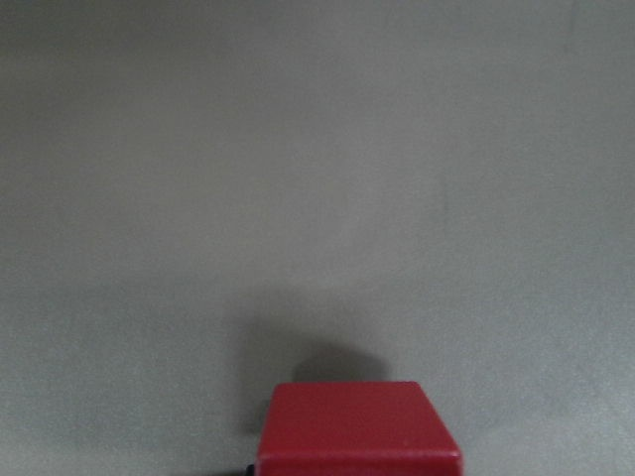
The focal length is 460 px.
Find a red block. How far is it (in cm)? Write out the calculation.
Position in the image: (327, 428)
Edge pixels: (264, 428), (445, 428)
Span in pixels = 445 - 264 = 181 px
Actual span ≈ 4.6 cm
Depth = focal length × actual span / span in pixels = 460 × 4.6 / 181 = 11.7 cm
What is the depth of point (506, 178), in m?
0.174
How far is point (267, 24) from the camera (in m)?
0.168
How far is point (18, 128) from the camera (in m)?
0.162
